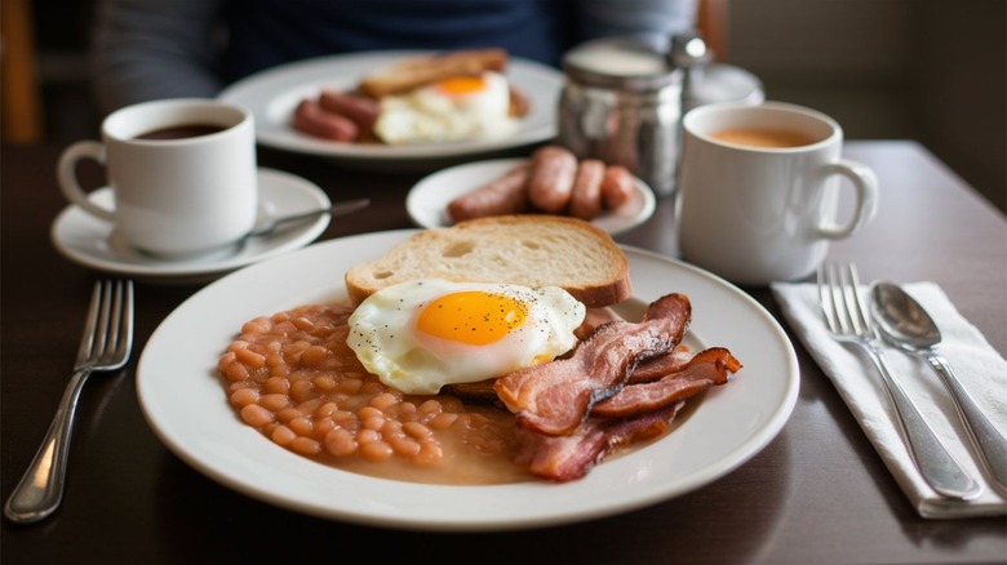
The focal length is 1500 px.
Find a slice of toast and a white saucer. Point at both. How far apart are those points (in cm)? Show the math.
Slice of toast: pixel (505, 258), depth ≈ 73.1 cm
White saucer: pixel (138, 265), depth ≈ 76.4 cm
Offset in the image plane ≈ 18.7 cm
Depth offset = 76.4 − 73.1 = 3.3 cm
Distance = √(offset in the image plane² + depth offset²) = √(18.7² + 3.3²) = 19.0 cm
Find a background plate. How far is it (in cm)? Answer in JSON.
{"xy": [347, 75], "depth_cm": 108.0}
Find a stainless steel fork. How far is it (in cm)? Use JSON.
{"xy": [909, 418], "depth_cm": 62.4}
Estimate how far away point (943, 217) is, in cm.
86.6
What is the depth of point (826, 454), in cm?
61.9
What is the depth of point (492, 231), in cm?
76.6
